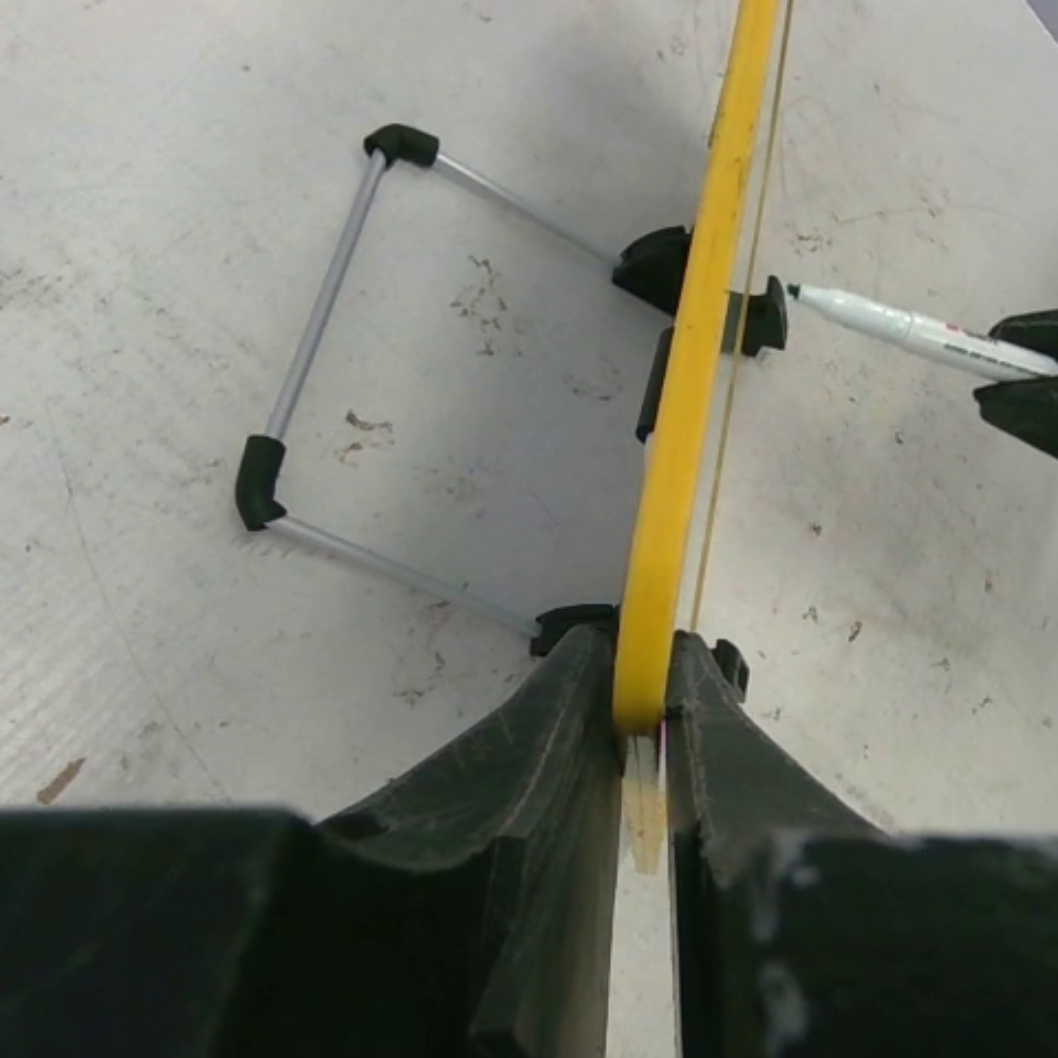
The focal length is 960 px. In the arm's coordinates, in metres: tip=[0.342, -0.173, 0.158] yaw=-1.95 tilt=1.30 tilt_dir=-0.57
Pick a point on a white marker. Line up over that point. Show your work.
White marker: at (997, 362)
Spot straight below the gripper: (352, 754)
Error right in the image ~ 0.109 m
Error up in the image ~ 0.091 m
Image right, in the arm's axes = (cos(yaw), sin(yaw)) = (cos(-1.95), sin(-1.95)) = (-0.370, -0.929)
Image up, in the arm's axes = (-sin(yaw), cos(yaw)) = (0.929, -0.370)
Move = error right * image right + error up * image up = 0.109 * (-0.370, -0.929) + 0.091 * (0.929, -0.370) = (0.044, -0.135) m
New position = tip + move = (0.342, -0.173) + (0.044, -0.135) = (0.386, -0.308) m
Distance to move = sqrt(0.044**2 + (-0.135)**2) = 0.142 m
Lined up to begin with (within 0.02 m)? 0.142 >= 0.02, so no
